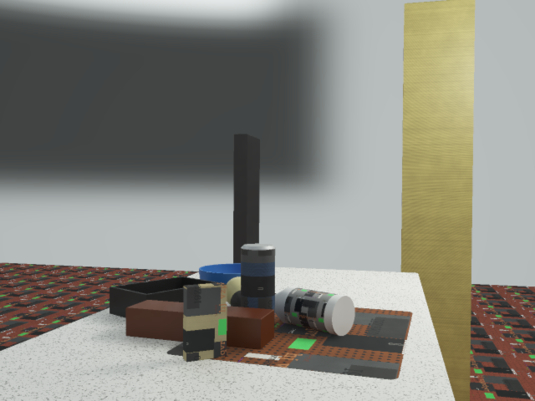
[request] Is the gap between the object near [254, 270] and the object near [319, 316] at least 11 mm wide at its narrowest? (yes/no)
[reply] Yes
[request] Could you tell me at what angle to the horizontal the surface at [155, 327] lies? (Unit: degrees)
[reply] 90°
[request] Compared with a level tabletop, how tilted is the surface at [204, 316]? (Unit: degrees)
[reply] 90°
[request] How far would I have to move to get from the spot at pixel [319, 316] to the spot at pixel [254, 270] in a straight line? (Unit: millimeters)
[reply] 119 mm
